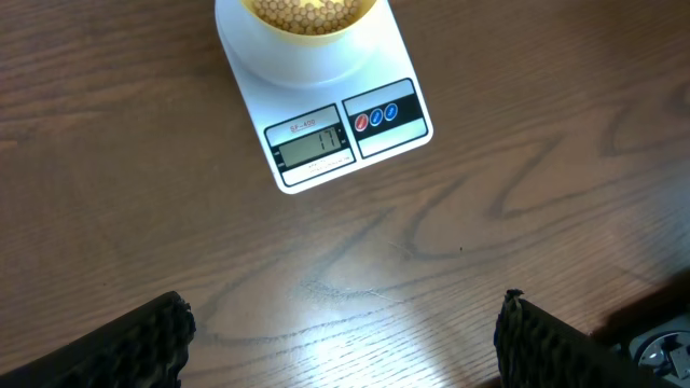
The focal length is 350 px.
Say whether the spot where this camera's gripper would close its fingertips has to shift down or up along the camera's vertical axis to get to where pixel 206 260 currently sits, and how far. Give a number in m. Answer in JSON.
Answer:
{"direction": "down", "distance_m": 0.026}

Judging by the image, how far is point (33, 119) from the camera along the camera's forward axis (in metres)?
0.303

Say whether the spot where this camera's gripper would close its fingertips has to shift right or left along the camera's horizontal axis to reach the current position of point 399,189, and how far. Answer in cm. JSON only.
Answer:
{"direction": "right", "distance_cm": 5.1}

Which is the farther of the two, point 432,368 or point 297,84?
point 432,368

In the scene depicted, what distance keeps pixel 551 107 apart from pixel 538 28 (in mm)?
82

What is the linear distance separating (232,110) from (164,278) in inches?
6.43

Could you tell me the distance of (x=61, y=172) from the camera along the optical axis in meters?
0.304

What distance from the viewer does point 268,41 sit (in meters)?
0.282

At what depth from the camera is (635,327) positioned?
35.0 cm

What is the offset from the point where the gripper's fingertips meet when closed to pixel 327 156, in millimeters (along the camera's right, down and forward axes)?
(-17, -67, 217)

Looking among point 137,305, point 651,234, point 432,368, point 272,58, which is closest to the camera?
point 272,58

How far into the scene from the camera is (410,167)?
33.7 cm

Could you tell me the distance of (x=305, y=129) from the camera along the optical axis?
30.7cm

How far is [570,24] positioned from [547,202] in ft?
0.612

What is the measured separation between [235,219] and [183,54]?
0.518 feet

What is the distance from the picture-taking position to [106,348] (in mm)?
69

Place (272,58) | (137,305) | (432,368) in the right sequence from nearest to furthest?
(272,58) → (137,305) → (432,368)

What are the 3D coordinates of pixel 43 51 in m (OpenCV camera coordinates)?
(-0.267, -0.126, 0.305)

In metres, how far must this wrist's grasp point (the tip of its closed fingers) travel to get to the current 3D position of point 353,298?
0.242

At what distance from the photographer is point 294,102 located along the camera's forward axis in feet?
0.997

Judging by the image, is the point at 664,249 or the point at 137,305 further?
the point at 664,249

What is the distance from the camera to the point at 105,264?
0.306m

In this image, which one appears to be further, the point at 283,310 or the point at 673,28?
the point at 673,28

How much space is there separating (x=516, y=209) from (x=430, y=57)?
0.567 ft

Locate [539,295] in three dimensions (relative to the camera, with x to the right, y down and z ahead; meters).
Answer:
(0.192, 0.102, 0.348)

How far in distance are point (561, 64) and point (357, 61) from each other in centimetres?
22.0

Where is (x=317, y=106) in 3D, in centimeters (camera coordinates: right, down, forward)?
(-2.6, -7.7, 30.7)
